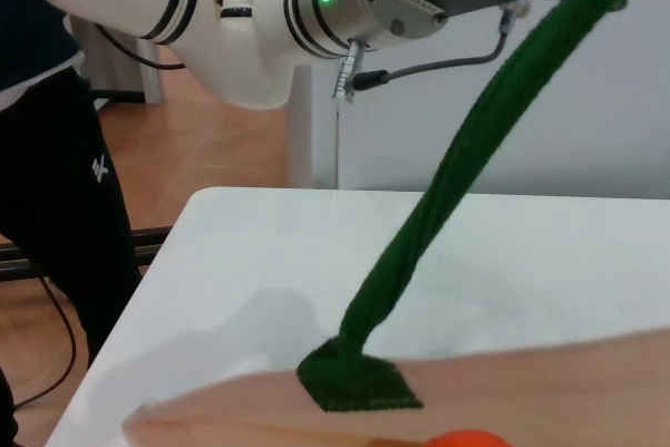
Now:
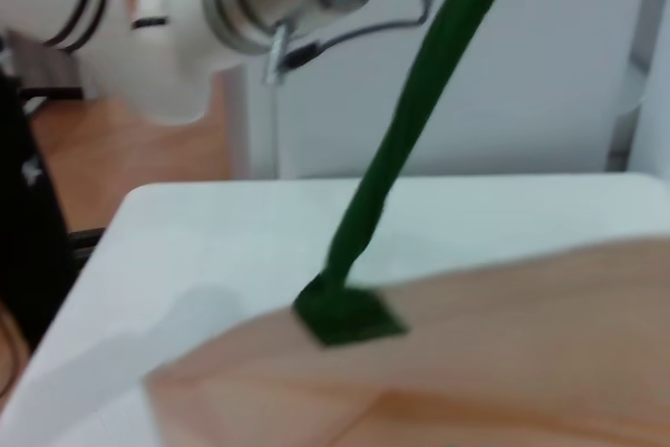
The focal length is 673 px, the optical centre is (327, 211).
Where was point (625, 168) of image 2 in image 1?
out of view
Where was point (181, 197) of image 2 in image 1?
[242, 203]
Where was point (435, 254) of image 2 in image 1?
[493, 272]
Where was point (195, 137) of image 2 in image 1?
[252, 143]
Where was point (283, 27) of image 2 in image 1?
[355, 44]
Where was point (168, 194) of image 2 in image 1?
[230, 199]
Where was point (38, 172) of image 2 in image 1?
[104, 170]
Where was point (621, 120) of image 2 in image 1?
out of view
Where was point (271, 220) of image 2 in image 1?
[329, 229]
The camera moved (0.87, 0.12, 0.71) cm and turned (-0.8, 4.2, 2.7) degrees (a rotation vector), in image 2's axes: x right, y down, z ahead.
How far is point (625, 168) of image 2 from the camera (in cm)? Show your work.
Match in image 1: out of view, so can't triangulate
Depth by eye ≈ 82.3 cm
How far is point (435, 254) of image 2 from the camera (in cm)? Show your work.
Match in image 1: (493, 272)
Lens distortion: small
With the camera's turn undone = (493, 272) rotated by (0.8, -4.2, -2.7) degrees = (444, 255)
Parallax in x = 444 - 435 = 9 px, too small to triangulate
Depth by eye ≈ 62.4 cm
